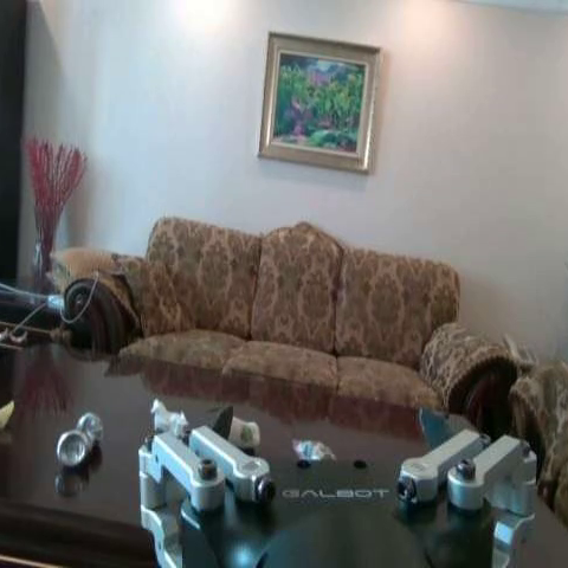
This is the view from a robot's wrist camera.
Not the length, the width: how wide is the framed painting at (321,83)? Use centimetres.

The breadth of the framed painting at (321,83) is about 77.8 centimetres.

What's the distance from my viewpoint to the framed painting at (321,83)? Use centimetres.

In this image, the depth of the framed painting at (321,83) is roughly 271.4 centimetres.

